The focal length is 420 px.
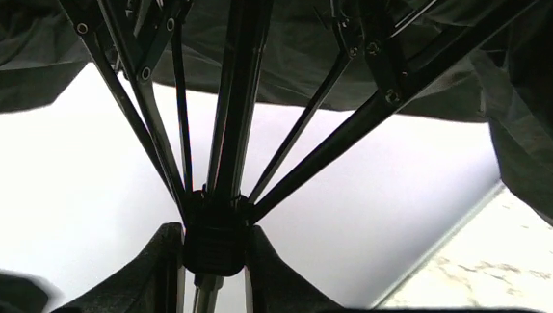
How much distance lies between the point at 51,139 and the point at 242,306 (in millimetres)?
401

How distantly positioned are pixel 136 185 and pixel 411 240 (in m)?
0.498

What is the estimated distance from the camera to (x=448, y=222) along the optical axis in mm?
783

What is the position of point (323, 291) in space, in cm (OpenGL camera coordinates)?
(8.1, -23.7, -73.5)

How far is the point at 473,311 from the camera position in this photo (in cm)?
3.5

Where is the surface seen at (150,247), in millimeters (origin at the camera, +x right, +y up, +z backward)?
(-35, -26, -114)

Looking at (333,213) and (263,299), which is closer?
(263,299)

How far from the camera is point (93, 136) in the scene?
569 mm

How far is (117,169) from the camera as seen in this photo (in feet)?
1.924

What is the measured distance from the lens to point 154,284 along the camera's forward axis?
0.286 ft

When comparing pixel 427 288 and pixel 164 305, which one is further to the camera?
pixel 427 288

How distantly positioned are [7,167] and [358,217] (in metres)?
0.554

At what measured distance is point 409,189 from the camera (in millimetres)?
760

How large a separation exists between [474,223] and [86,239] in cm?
62.5

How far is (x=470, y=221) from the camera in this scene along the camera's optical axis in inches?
29.07

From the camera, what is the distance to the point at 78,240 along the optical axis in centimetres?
58.3

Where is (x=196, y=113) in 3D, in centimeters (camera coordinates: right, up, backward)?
(-11.9, 6.3, -61.1)

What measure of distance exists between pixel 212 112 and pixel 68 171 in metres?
0.223

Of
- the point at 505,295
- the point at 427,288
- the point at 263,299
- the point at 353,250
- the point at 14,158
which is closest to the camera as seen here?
the point at 263,299

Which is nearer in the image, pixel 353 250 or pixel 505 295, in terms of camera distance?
pixel 505 295

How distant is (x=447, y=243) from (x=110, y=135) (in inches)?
22.59

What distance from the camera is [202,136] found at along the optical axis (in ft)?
2.029

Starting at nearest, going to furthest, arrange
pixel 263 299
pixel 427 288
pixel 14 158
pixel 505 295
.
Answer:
1. pixel 263 299
2. pixel 14 158
3. pixel 505 295
4. pixel 427 288
